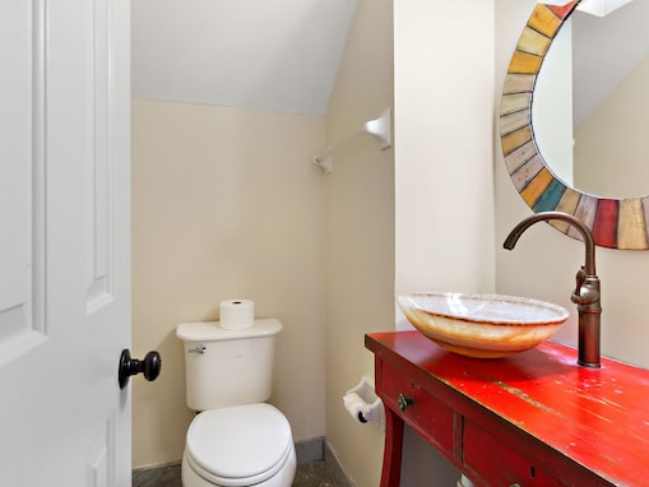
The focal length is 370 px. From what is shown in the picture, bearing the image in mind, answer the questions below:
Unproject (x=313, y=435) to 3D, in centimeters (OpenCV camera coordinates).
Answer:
(-6, 96, 186)

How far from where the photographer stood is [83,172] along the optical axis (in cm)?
46

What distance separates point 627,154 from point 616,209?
14cm

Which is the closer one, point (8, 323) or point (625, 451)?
point (8, 323)

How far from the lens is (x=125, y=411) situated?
650mm

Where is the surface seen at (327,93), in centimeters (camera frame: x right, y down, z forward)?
(1, -73, 179)

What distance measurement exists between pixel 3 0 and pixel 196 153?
1500 mm

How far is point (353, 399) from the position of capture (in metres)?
1.30

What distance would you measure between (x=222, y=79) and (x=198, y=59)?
0.13 m

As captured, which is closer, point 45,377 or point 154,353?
point 45,377

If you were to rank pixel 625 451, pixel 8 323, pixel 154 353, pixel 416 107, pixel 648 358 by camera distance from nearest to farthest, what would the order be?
pixel 8 323
pixel 625 451
pixel 154 353
pixel 648 358
pixel 416 107

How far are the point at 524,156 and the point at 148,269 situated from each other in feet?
5.12

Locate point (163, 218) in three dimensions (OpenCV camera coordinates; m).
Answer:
(-0.73, -0.12, 1.68)

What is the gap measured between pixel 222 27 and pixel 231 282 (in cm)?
112

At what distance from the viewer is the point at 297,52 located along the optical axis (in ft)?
5.32

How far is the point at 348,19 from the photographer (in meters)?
1.52

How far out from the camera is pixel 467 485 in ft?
3.09

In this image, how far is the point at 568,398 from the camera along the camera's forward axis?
68cm

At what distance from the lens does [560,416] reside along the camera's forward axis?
608 millimetres

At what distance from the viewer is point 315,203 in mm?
1884

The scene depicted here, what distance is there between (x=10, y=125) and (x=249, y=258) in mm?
1516

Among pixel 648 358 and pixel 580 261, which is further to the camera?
pixel 580 261

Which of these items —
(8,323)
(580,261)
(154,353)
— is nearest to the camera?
(8,323)
